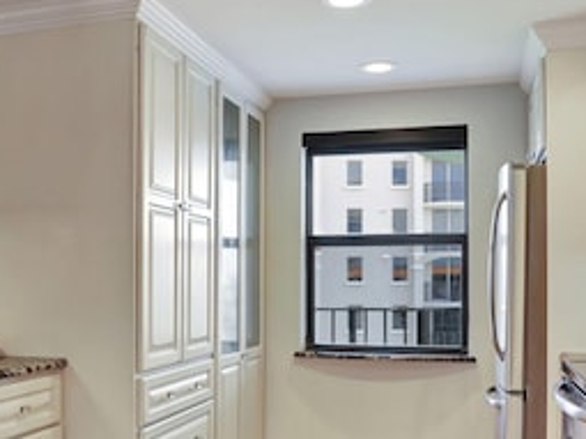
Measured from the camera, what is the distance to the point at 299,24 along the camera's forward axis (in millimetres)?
3062

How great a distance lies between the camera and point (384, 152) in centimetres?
415

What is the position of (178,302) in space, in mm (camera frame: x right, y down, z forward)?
(-497, 363, 3009)

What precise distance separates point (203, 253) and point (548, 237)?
1.54 m

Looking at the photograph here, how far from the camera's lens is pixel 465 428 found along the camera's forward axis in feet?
12.4

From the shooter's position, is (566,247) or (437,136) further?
(437,136)

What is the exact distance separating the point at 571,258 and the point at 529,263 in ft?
0.55

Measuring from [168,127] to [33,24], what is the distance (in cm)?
65

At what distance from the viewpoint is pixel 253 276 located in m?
3.98

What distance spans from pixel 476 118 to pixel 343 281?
1182 millimetres

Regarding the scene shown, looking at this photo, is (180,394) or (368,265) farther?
(368,265)

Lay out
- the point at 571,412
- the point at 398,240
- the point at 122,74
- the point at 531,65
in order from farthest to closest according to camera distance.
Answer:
1. the point at 398,240
2. the point at 531,65
3. the point at 122,74
4. the point at 571,412

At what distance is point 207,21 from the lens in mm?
3050

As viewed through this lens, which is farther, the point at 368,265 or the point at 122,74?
the point at 368,265

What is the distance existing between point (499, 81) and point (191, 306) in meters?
2.08

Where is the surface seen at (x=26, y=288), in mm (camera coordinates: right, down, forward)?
(-1067, 281, 2783)

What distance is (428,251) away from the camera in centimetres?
408

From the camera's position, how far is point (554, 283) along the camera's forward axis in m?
3.00

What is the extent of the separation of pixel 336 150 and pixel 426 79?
656 mm

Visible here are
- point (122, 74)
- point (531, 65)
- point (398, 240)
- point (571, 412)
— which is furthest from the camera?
point (398, 240)

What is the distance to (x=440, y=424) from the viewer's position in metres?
3.83

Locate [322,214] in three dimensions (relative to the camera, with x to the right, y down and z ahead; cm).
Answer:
(18, -2, 424)

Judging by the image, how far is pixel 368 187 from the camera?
4.19m
